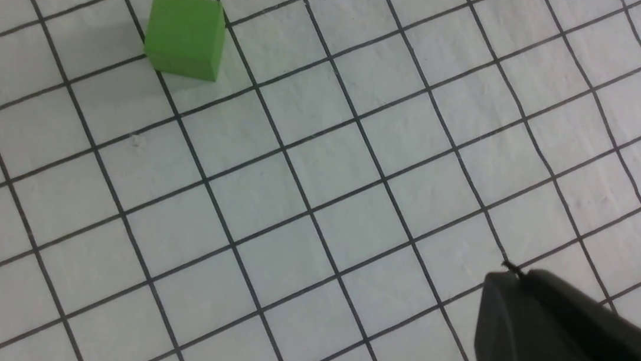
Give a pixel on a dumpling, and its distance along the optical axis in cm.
I can't find the dumpling in this picture.
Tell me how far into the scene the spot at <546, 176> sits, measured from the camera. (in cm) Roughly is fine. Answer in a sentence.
I'd say 33 centimeters.
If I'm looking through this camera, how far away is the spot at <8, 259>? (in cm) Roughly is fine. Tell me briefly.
Somewhere near 28 centimeters.
